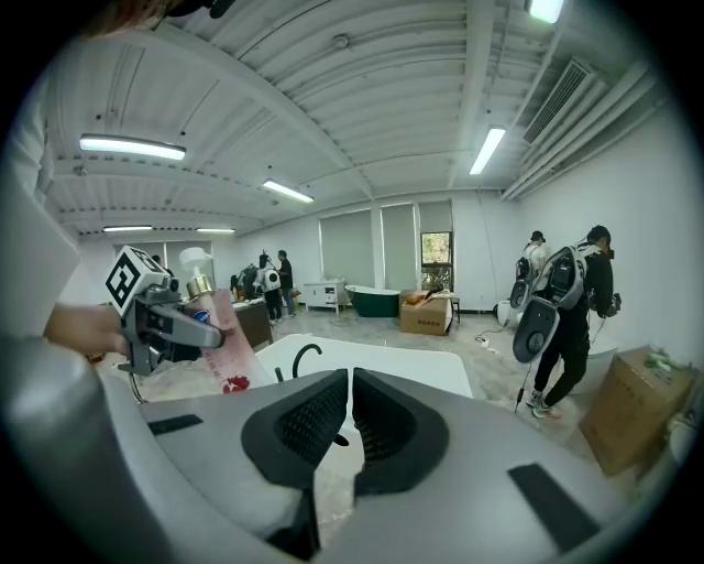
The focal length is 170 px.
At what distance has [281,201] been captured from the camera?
3.649 meters

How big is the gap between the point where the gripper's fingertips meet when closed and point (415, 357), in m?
1.279

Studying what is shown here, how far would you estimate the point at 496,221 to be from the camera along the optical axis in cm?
304.1

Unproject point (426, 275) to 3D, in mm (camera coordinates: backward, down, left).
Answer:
(-4082, -173, -1921)

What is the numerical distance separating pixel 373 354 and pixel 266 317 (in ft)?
5.928

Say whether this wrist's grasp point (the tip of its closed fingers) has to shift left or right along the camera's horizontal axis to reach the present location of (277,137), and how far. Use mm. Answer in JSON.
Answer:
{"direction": "left", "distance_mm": 957}

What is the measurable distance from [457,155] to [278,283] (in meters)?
3.955

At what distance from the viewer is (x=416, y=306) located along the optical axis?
273.4 cm

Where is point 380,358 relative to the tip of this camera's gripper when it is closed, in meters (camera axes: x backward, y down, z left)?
(-1.163, 0.564, -0.234)

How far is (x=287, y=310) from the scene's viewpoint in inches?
159.80

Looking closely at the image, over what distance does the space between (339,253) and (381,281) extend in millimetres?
1385

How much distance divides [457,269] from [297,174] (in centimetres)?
403.7

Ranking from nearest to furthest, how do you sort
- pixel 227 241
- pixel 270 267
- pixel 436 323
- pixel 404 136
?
pixel 404 136 → pixel 436 323 → pixel 270 267 → pixel 227 241

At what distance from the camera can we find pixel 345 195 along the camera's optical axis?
12.926 feet

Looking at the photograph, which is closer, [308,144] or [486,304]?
[308,144]

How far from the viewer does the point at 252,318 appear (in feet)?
6.892

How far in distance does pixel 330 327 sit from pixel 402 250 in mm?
2547

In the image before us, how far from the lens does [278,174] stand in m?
2.586

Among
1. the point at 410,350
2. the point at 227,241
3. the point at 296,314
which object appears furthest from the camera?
the point at 227,241

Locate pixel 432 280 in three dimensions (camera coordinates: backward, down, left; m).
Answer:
(-4.051, -0.059, -2.094)

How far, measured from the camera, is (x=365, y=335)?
288.1cm

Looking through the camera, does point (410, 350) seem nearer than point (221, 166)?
Yes

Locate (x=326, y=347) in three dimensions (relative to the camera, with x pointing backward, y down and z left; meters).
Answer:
(-1.463, 0.599, 0.239)

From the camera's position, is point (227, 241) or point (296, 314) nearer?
point (296, 314)

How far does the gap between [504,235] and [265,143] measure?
495.2 centimetres

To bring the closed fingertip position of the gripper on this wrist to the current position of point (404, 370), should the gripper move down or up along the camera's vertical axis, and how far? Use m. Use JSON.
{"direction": "down", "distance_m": 0.640}

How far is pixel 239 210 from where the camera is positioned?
379.6 centimetres
